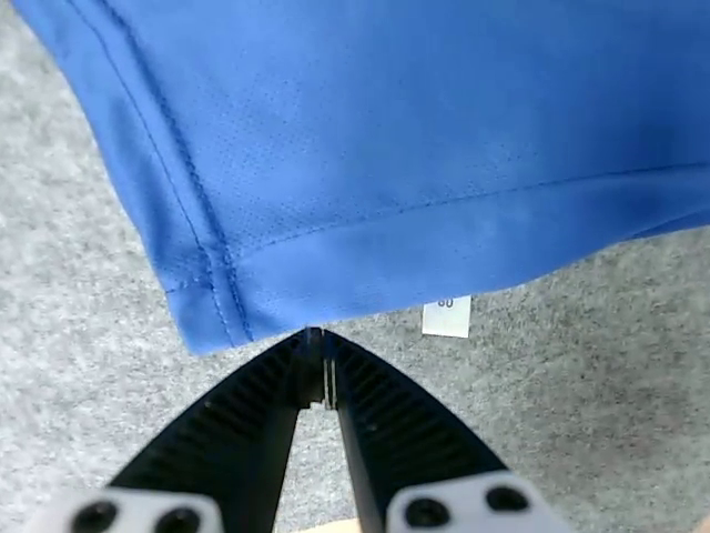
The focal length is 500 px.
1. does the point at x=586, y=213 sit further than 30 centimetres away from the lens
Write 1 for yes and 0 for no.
0
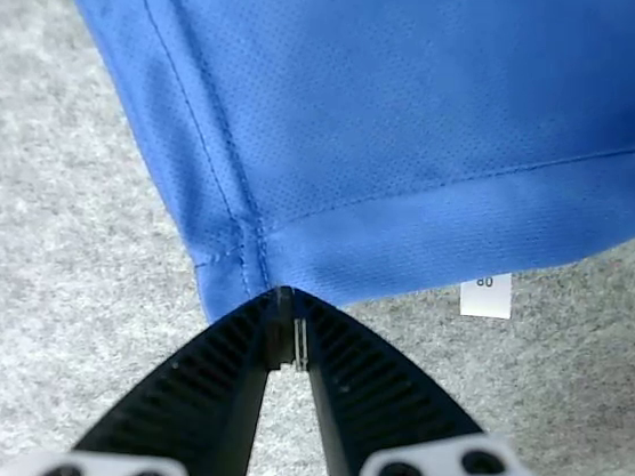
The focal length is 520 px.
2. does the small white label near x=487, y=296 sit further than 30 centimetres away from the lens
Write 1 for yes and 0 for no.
0
